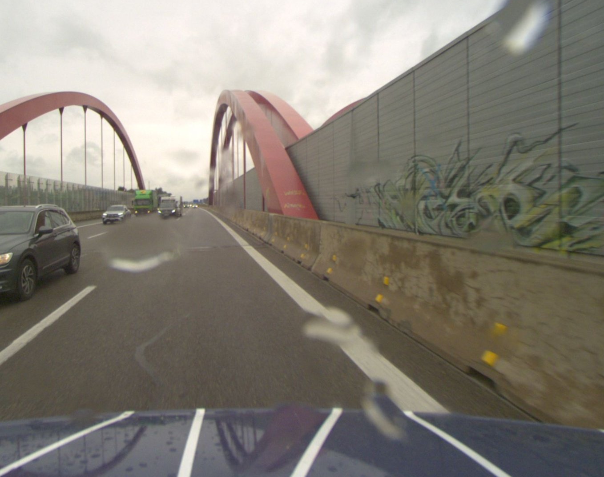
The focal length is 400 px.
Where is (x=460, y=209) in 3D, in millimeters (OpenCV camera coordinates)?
(2949, -613, 9120)

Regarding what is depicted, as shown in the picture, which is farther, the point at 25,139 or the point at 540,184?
the point at 25,139

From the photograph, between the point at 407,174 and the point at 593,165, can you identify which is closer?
the point at 593,165

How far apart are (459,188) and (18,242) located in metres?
8.55

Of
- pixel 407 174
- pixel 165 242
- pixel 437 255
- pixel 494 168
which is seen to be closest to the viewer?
pixel 494 168

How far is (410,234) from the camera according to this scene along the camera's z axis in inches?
436

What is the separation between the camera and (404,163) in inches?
440

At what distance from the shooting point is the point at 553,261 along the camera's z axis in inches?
282

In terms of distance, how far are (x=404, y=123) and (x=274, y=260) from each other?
191 inches

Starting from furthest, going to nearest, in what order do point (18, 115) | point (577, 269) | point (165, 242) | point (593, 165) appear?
point (18, 115) → point (165, 242) → point (577, 269) → point (593, 165)

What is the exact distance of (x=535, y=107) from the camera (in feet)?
23.6

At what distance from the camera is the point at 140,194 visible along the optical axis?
51.9m

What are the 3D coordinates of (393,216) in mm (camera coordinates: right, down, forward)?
(2237, -618, 11871)

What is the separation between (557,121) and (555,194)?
1.05 meters

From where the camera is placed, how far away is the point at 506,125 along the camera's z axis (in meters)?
7.78

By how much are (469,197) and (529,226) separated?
1.49m

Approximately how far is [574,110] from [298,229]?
5.57m

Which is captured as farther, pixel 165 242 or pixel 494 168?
pixel 165 242

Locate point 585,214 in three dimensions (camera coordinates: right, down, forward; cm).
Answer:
(359, -37, 652)

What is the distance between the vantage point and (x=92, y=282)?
8.16 metres

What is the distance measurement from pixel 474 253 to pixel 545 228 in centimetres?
182

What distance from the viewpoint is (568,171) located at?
6.71m

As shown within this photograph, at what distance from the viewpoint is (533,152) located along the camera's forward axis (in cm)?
728
